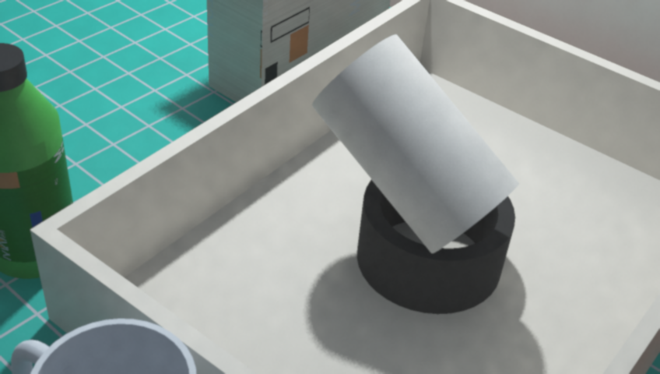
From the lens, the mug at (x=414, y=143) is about 497 millimeters away.
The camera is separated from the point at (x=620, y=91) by 668 millimeters.
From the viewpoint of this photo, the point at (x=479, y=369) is 534 millimeters away.
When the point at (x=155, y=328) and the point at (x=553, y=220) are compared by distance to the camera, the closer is the point at (x=155, y=328).
